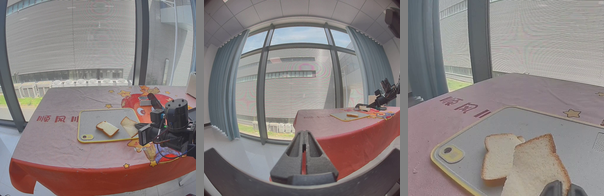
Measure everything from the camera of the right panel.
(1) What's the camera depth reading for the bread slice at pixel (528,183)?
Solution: 9.3 centimetres
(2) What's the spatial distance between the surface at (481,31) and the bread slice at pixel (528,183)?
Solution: 141.3 centimetres
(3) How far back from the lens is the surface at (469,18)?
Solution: 124.6 centimetres
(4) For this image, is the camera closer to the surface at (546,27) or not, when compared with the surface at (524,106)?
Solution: nope
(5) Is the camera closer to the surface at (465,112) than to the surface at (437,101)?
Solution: yep
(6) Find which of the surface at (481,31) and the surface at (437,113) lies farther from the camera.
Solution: the surface at (481,31)
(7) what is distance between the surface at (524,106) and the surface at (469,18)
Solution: 117.1 centimetres
